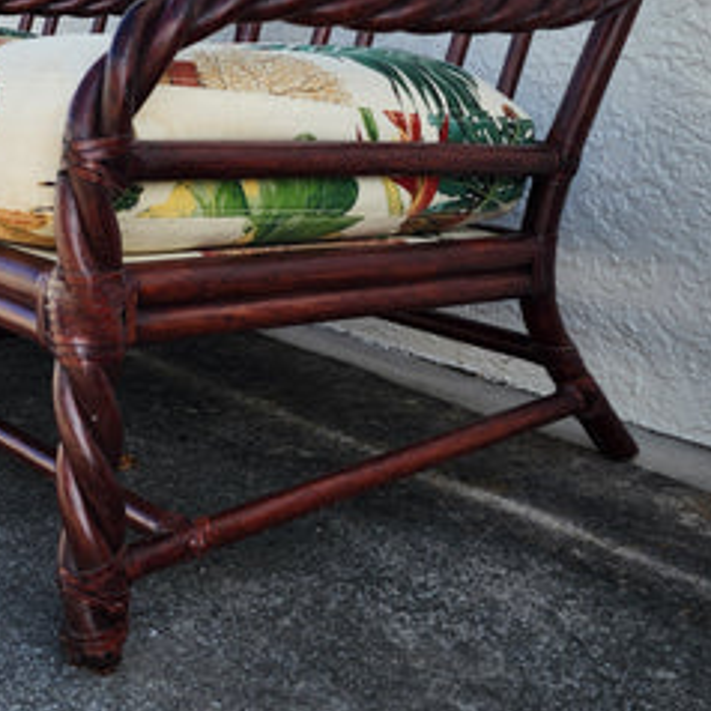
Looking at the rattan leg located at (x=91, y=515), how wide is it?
0.06 metres
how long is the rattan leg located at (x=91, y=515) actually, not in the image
0.28 metres
